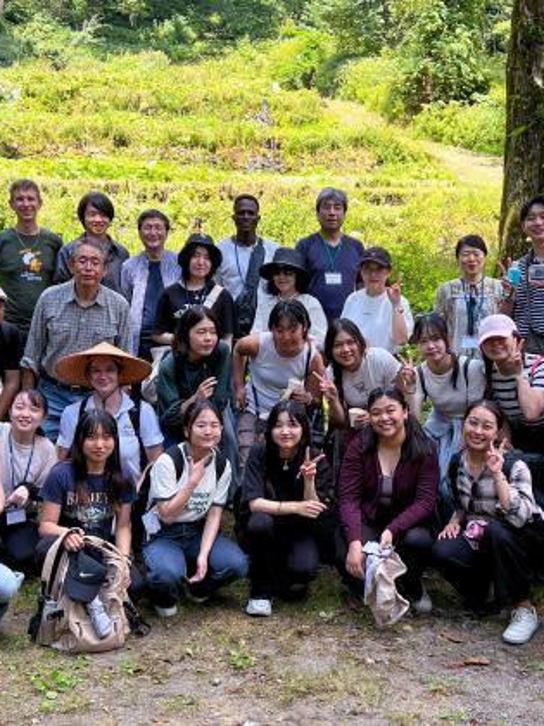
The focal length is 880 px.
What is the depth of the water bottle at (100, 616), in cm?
380.9
